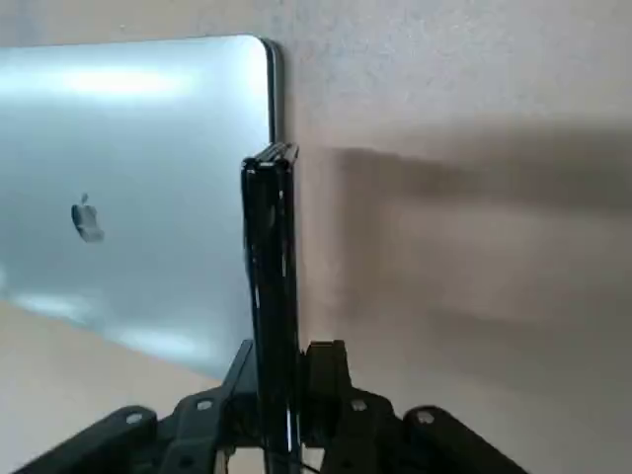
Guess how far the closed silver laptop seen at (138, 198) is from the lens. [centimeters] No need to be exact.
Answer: 24 centimeters, roughly.
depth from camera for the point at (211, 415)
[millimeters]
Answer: 96 millimeters from the camera.
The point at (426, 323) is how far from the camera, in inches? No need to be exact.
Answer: I'd say 8 inches.
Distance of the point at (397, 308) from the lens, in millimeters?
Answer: Its depth is about 199 millimeters.
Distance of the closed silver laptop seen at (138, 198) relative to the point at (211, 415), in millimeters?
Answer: ~178 millimeters
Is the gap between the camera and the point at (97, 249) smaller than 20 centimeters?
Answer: No.
